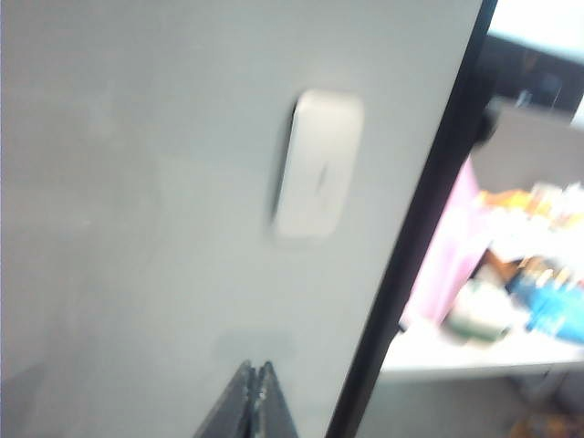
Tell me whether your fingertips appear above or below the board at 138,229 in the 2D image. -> Below.
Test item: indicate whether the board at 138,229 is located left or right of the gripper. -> Left.
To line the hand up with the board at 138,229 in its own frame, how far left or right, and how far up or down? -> 14 cm to the left and 13 cm down.
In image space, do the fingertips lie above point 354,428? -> Yes.
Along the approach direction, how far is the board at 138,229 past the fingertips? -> Around 26 cm.
